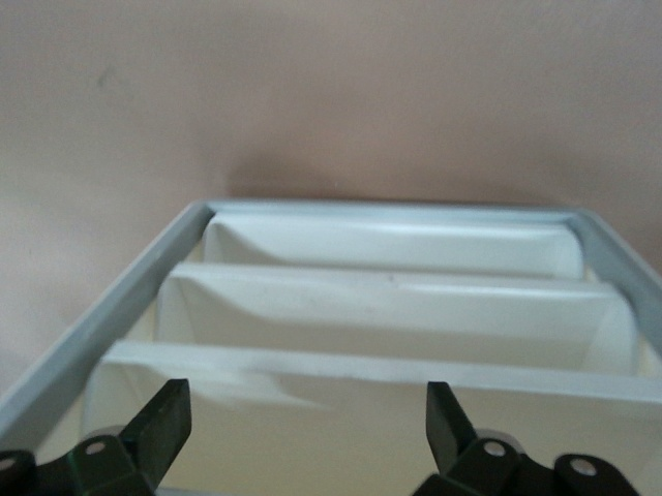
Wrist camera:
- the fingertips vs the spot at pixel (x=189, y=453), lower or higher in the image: higher
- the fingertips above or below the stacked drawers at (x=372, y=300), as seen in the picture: below
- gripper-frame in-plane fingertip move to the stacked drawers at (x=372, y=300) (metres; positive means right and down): (0.032, -0.030)
